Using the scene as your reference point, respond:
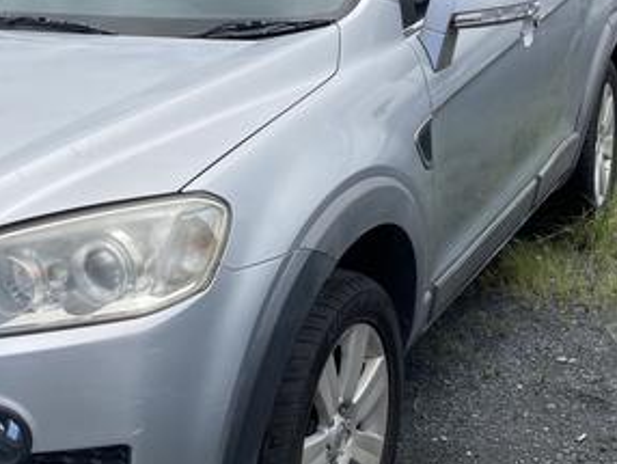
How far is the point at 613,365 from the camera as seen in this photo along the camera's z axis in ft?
13.0

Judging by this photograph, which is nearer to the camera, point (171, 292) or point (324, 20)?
point (171, 292)

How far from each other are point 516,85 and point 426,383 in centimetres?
97

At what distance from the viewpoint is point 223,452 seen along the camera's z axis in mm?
2183

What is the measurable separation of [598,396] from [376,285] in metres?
1.31

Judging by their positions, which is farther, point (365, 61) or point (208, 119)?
point (365, 61)

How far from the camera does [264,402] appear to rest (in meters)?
2.26

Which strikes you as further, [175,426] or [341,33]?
[341,33]

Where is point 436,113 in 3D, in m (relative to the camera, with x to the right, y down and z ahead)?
(0.32, -0.30, 3.11)

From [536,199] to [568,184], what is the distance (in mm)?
859

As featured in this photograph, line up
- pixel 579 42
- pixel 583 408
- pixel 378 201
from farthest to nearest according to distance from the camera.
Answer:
pixel 579 42 → pixel 583 408 → pixel 378 201

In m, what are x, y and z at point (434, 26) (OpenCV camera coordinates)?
(0.32, -0.52, 3.09)

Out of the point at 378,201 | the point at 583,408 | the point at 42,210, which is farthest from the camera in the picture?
the point at 583,408

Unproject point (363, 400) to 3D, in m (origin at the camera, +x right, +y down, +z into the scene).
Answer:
(0.13, 0.39, 2.78)

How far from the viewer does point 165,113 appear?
7.86 ft

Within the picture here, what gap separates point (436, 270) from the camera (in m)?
3.21

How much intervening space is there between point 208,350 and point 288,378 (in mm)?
288

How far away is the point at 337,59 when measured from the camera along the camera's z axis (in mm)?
2777

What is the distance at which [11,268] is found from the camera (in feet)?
6.84

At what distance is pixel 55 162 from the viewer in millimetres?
2202

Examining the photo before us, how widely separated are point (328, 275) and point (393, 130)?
51cm

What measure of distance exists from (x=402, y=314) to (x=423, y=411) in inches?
27.2

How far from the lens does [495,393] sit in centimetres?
376
